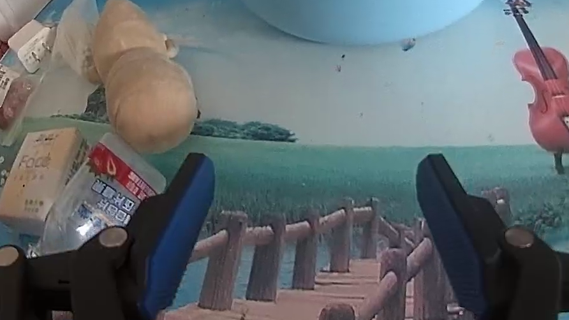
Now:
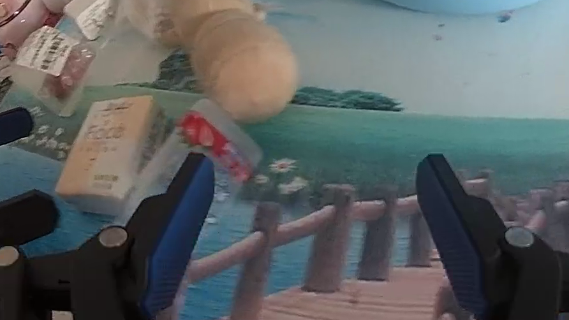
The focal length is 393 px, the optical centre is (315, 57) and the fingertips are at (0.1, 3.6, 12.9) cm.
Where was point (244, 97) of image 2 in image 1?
[143, 131]
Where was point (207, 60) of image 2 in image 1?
[113, 97]
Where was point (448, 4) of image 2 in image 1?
[348, 35]
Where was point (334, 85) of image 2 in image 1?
[237, 117]
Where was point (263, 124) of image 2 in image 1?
[167, 155]
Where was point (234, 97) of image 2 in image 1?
[133, 131]
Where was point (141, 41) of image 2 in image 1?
[72, 75]
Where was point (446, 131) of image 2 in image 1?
[339, 161]
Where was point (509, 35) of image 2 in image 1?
[412, 63]
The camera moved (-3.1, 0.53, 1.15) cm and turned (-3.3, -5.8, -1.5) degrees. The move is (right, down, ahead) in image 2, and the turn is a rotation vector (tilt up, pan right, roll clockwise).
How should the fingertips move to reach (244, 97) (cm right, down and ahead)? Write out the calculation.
Same point in image 1: (143, 131)
Lens distortion: too large to triangulate
Estimated depth ≈ 15.7 cm
Right of the camera = (x - centre x) * depth / focal length = (244 - 315) * 15.7 / 393 = -2.8 cm
Down from the camera = (y - centre y) * depth / focal length = (97 - 57) * 15.7 / 393 = 1.6 cm
From the fingertips = (right, down, depth) - fingertips = (-2.8, 1.6, 15.7) - (0.1, 3.6, 12.9) = (-2.9, -2.0, 2.8) cm
Between the fingers? no
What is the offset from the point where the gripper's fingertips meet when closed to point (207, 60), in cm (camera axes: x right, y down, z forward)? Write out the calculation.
Same point in image 1: (113, 97)
Lens distortion: too large to triangulate
Estimated depth ≈ 15.9 cm
Right of the camera = (x - centre x) * depth / focal length = (207 - 315) * 15.9 / 393 = -4.4 cm
Down from the camera = (y - centre y) * depth / focal length = (60 - 57) * 15.9 / 393 = 0.1 cm
From the fingertips = (right, down, depth) - fingertips = (-4.4, 0.1, 15.9) - (0.1, 3.6, 12.9) = (-4.5, -3.5, 3.0) cm
Between the fingers? no
